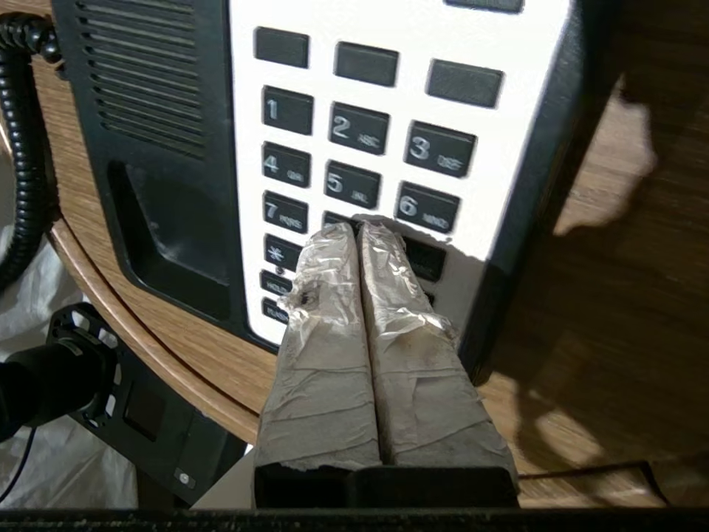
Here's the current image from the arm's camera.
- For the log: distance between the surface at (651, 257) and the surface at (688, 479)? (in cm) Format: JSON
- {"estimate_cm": 8.3}
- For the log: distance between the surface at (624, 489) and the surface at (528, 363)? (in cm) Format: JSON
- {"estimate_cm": 5.8}
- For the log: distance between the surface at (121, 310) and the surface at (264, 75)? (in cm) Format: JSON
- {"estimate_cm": 20.6}
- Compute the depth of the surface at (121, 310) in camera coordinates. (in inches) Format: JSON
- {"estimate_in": 10.8}
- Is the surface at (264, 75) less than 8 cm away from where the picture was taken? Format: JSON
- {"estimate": false}
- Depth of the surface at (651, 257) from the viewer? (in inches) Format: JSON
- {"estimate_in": 5.7}
